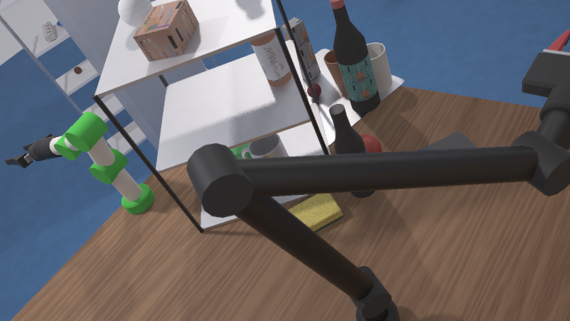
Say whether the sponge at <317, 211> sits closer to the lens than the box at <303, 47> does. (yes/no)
Yes
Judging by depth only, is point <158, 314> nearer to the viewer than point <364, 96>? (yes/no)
Yes
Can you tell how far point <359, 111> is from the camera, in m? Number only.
1.19
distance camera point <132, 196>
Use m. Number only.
1.20
